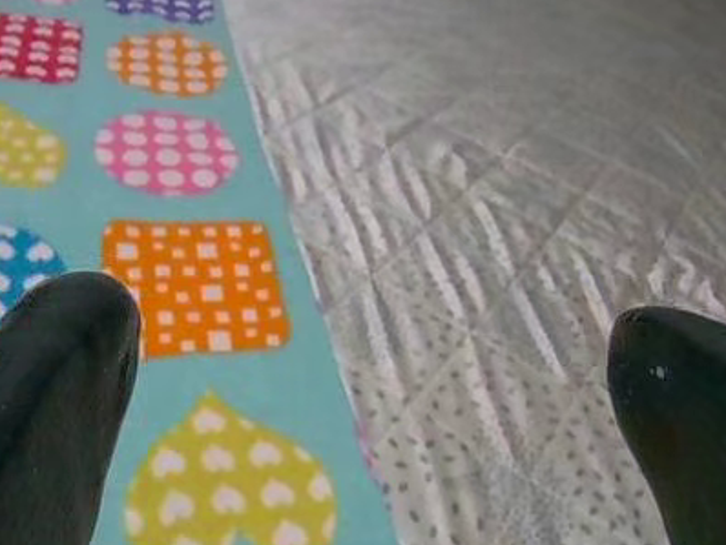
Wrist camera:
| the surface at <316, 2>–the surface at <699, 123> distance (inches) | 20.6 |
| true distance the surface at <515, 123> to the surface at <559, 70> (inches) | 7.6 |
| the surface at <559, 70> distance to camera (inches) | 39.5 |
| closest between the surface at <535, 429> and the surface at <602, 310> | surface at <535, 429> |
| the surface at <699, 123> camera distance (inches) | 39.1 |
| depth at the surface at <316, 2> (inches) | 38.0 |
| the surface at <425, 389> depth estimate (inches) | 21.0 |
